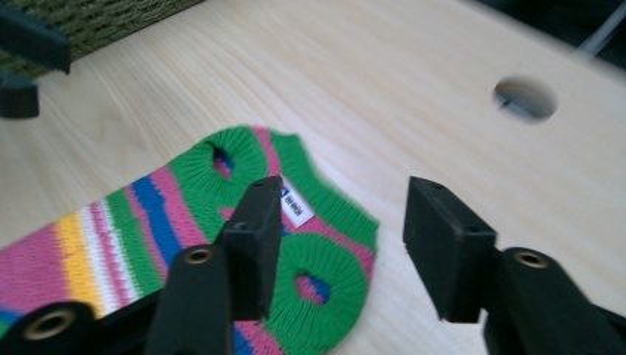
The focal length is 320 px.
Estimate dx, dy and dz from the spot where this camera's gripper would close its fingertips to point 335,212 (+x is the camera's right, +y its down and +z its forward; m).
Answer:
(0.006, 0.016, 0.096)

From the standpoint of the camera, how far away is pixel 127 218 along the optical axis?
8.21 inches

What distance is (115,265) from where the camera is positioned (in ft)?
0.637

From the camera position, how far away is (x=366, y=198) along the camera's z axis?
0.220 metres

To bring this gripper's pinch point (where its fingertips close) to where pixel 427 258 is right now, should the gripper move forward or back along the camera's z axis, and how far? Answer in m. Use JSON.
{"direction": "back", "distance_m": 0.026}

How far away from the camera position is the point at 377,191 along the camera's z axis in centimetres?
22.3

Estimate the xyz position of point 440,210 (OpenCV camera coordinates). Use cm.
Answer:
(3.2, 0.8, 8.0)

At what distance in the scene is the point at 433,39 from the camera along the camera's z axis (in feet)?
0.992

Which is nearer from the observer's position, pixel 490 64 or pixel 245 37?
pixel 490 64

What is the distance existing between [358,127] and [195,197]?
0.130m

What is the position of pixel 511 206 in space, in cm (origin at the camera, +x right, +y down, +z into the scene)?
(13.4, 2.0, 21.5)

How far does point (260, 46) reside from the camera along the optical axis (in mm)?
302

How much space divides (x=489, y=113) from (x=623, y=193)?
0.102 meters

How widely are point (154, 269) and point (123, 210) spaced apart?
0.049 meters

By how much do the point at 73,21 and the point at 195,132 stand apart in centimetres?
15.6

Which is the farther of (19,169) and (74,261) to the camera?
(19,169)

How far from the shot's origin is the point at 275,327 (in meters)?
0.173

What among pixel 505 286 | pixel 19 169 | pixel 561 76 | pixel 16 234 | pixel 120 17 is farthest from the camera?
pixel 120 17

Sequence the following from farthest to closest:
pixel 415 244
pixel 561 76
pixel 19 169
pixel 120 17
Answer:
1. pixel 120 17
2. pixel 561 76
3. pixel 19 169
4. pixel 415 244

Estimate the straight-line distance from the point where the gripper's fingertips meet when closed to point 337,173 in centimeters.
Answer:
11.9

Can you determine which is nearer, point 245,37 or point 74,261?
point 74,261

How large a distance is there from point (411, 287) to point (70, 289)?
201 mm

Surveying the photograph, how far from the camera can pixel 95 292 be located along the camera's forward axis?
187mm

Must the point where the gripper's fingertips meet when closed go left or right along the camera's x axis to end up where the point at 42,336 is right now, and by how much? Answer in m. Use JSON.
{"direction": "left", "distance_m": 0.053}

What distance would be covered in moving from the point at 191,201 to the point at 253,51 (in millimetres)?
162

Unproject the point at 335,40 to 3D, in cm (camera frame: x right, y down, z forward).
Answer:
(2.2, -12.9, 30.4)

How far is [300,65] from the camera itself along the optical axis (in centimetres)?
28.8
